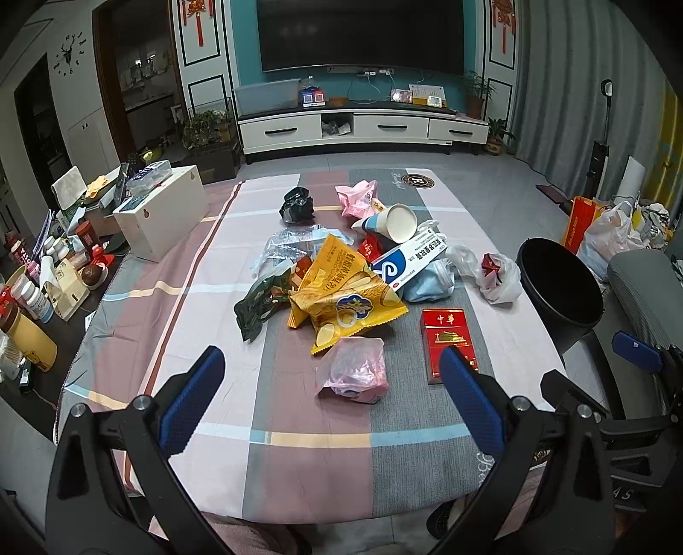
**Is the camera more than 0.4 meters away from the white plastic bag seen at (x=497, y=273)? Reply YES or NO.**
NO

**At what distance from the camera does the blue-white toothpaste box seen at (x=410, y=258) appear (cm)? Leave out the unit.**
32.3

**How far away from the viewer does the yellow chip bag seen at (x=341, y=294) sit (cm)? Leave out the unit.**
27.3

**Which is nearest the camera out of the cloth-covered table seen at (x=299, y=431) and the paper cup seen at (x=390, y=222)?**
cloth-covered table

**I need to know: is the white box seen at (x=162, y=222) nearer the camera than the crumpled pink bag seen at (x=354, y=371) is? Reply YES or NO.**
NO

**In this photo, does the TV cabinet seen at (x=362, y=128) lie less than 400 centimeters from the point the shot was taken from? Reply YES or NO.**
YES

